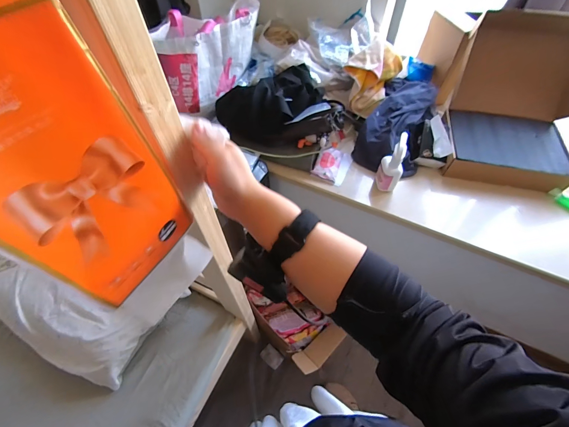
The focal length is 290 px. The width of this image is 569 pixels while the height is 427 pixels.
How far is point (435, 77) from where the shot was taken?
1099 millimetres

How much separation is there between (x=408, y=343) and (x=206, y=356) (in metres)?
0.713

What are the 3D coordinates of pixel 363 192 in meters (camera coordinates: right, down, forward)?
(0.259, -0.068, 0.933)

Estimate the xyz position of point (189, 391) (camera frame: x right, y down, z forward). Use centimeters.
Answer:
(-25.2, 47.3, 76.1)

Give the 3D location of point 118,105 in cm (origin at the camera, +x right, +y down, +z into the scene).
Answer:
(-11.2, -7.3, 19.3)

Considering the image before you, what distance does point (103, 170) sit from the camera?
0.212m

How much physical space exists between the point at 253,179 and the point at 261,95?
658 mm

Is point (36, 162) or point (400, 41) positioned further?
point (400, 41)

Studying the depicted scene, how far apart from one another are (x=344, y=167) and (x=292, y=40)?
1.983 feet

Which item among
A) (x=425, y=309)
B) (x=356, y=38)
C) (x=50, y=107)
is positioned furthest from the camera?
(x=356, y=38)

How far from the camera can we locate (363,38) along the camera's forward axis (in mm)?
1076

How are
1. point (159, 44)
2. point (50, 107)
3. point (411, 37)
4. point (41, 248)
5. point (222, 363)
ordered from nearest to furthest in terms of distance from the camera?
point (50, 107) → point (41, 248) → point (159, 44) → point (222, 363) → point (411, 37)

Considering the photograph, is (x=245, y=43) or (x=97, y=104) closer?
(x=97, y=104)

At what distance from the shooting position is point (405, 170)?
926mm

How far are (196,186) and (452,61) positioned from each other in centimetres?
107.5

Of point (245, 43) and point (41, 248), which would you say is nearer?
point (41, 248)

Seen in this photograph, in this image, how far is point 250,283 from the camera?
0.317m

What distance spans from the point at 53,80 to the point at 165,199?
12.2 cm

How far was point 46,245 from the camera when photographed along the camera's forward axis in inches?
7.67

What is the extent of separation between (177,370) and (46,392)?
36.8 cm

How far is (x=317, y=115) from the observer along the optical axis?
2.886ft

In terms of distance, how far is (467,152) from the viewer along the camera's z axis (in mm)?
885

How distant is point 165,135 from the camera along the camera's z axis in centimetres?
28.3
